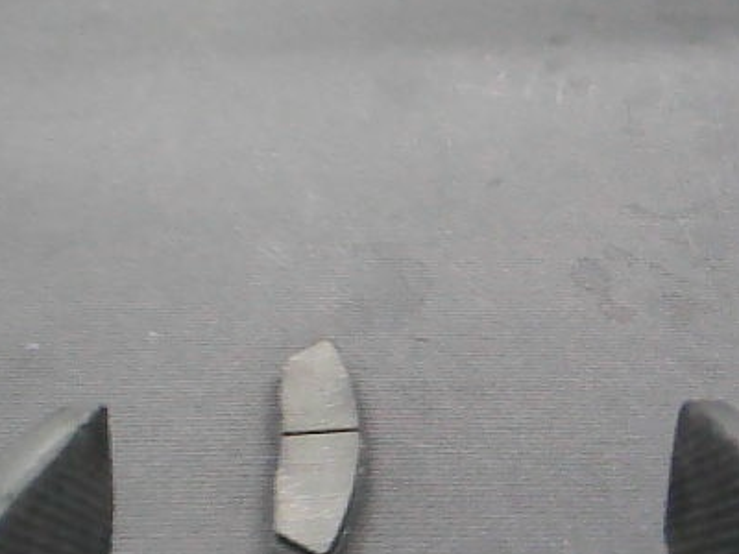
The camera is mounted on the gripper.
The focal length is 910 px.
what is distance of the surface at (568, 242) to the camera Approximately 48.5 centimeters
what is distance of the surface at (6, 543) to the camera Approximately 9.1 centimeters
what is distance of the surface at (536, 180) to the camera Approximately 51.9 centimeters
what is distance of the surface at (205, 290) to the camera Approximately 46.5 centimeters
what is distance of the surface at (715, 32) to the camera Approximately 61.9 centimeters
